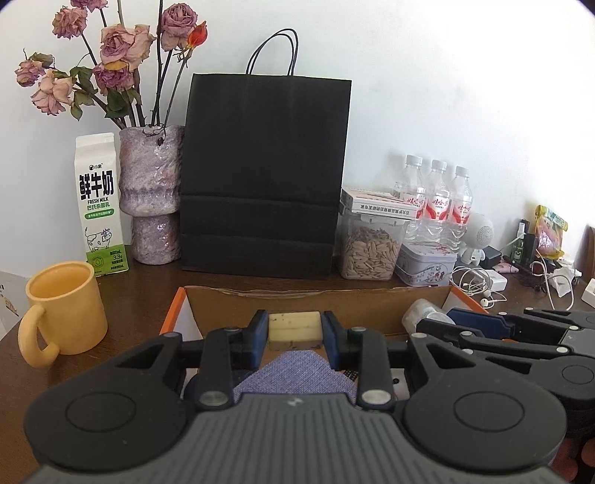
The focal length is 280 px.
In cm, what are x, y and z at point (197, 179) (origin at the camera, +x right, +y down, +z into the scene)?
(-15.4, -10.9, 40.8)

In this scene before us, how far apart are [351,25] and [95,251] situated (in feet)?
2.060

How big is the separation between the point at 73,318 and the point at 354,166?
20.45 inches

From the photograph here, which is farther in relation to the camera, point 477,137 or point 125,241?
point 477,137

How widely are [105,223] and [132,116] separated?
17.6 centimetres

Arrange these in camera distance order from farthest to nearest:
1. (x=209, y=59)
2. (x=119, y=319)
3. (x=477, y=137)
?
(x=477, y=137)
(x=209, y=59)
(x=119, y=319)

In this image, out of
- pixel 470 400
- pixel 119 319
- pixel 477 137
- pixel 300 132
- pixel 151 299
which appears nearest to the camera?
pixel 470 400

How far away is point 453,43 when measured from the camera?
0.421m

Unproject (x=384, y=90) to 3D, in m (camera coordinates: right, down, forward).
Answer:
(0.176, -0.313, 0.466)

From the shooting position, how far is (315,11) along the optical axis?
39.8 centimetres

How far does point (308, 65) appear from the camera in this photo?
443 mm

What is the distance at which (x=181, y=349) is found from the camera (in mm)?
90

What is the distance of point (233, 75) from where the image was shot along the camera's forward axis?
36.3cm

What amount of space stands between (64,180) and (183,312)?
0.539 m

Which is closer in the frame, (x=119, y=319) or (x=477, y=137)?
(x=119, y=319)

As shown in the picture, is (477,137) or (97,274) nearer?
(97,274)

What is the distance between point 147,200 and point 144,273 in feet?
0.399

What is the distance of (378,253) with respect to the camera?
45.7 centimetres

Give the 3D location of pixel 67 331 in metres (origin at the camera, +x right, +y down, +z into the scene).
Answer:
(-0.242, 0.088, 0.209)

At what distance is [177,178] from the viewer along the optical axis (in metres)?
0.420

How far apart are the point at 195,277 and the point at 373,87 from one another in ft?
1.584

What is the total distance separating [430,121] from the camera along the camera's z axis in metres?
0.491

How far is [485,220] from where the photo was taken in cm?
51.7
